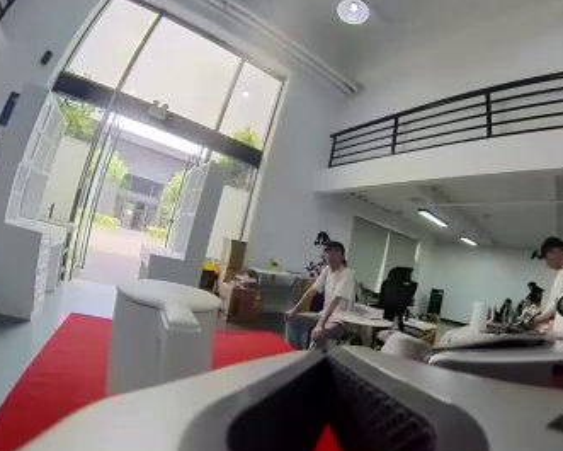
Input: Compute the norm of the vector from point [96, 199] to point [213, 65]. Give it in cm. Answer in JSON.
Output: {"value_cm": 268}
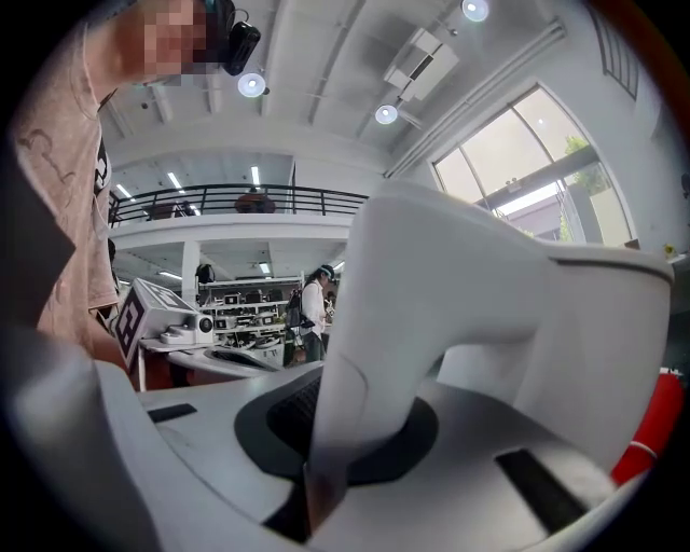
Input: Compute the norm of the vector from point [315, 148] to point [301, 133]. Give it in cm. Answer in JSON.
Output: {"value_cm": 58}
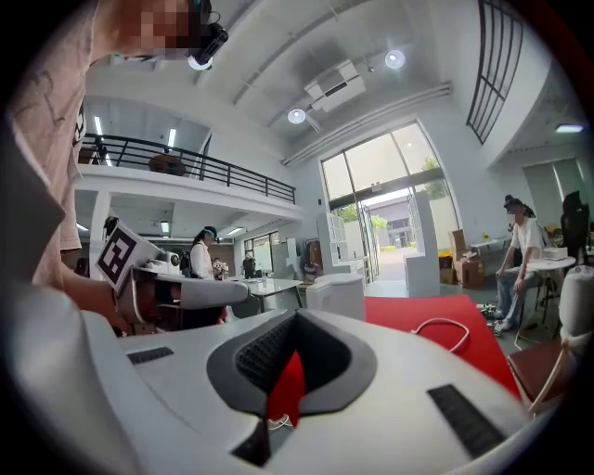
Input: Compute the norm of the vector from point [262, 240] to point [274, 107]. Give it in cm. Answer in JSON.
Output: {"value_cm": 469}
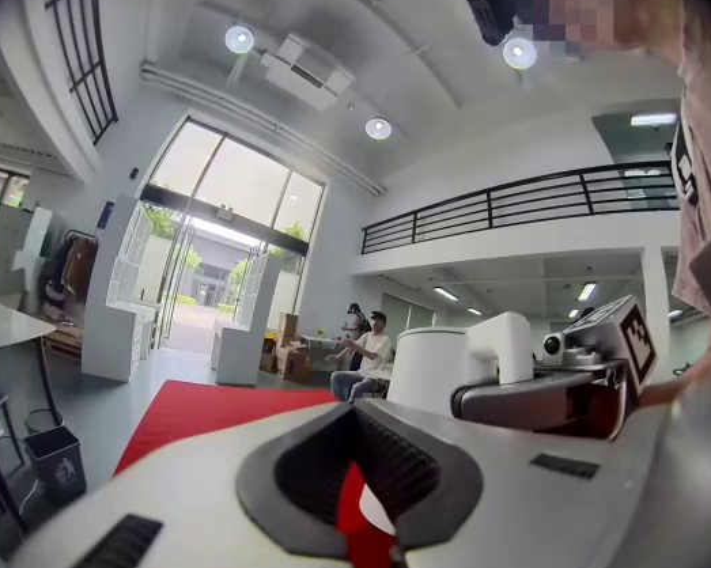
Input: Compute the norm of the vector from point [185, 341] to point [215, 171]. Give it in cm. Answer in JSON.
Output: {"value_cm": 309}
